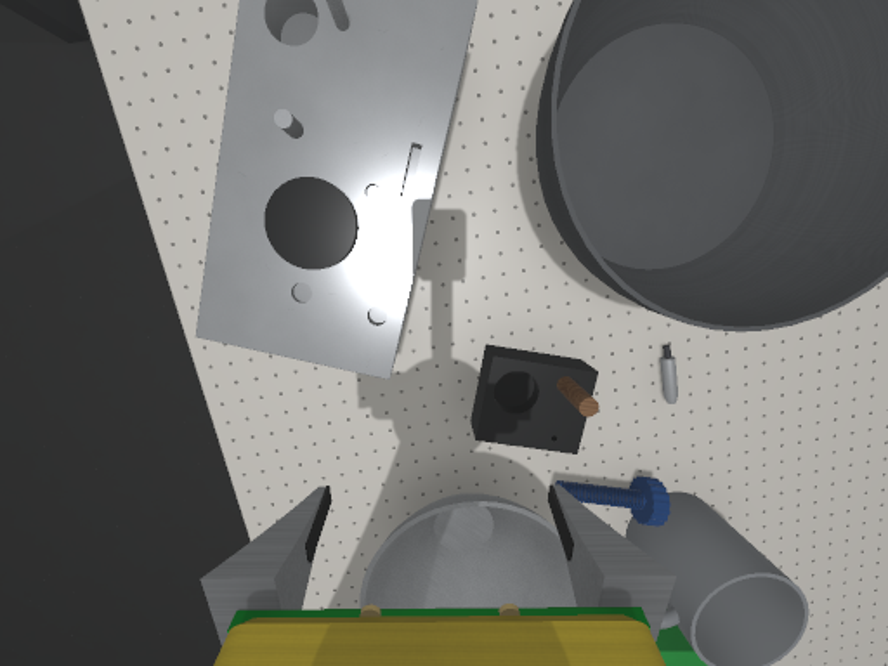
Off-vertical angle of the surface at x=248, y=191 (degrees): 90
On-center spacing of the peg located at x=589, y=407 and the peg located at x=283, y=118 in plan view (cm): 24
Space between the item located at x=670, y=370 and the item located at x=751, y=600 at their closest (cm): 9
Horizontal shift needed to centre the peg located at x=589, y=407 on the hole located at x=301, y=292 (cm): 19
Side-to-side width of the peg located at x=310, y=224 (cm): 5
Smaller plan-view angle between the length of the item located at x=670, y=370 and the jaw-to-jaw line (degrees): 78
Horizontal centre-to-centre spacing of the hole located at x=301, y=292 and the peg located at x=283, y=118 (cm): 9
